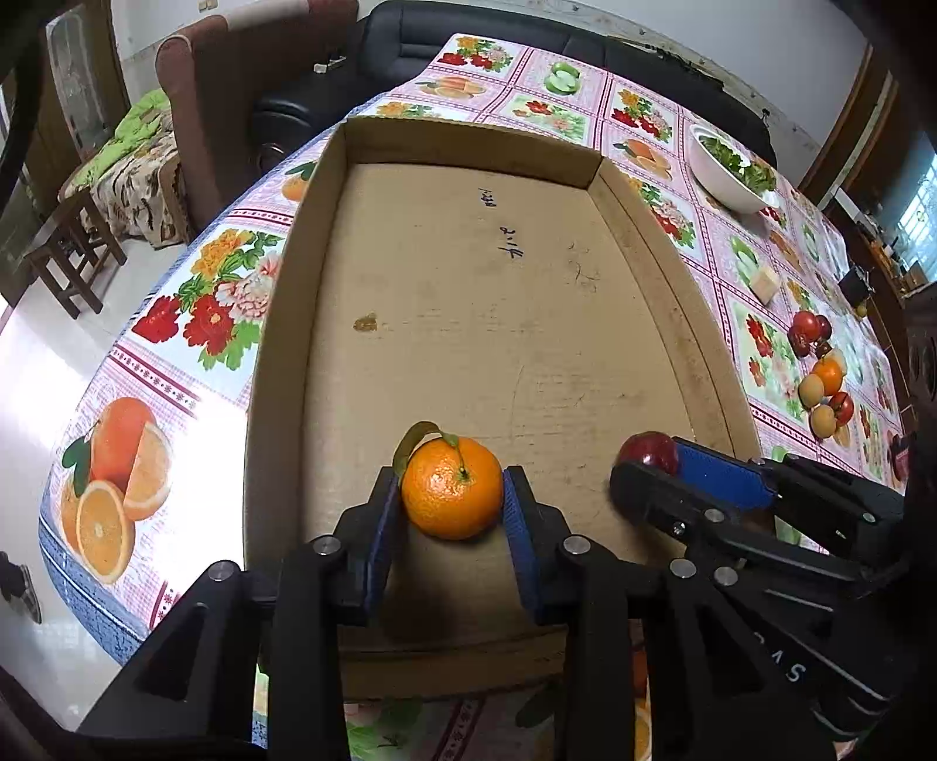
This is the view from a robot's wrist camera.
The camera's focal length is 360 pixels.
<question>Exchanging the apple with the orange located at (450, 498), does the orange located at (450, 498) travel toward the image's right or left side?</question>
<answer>right</answer>
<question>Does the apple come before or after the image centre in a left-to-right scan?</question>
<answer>after</answer>
